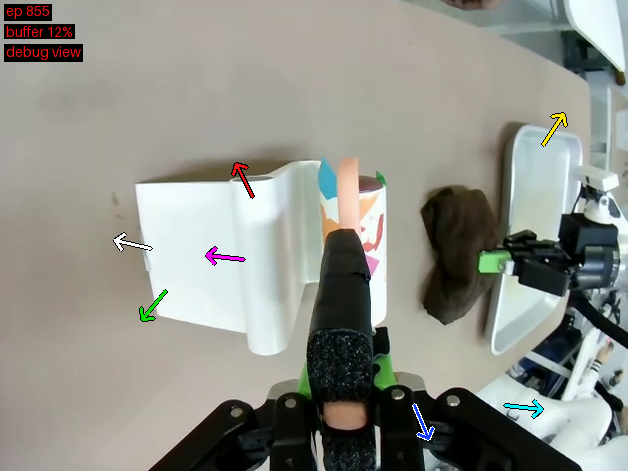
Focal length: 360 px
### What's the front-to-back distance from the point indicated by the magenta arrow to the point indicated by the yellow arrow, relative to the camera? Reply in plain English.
Roughly 302 mm.

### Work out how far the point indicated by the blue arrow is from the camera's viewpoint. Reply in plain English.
Roughly 95 mm.

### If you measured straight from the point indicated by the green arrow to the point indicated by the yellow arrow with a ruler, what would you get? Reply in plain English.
Somewhere around 726 mm.

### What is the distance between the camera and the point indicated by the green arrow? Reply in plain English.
About 255 mm from the camera.

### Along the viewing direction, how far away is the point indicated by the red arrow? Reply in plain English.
I'd say 264 mm.

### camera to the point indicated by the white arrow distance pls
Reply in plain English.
Looks like 231 mm.

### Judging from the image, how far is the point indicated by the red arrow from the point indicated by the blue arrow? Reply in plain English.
That's roughly 227 mm.

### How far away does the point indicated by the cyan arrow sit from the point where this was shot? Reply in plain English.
It's about 665 mm away.

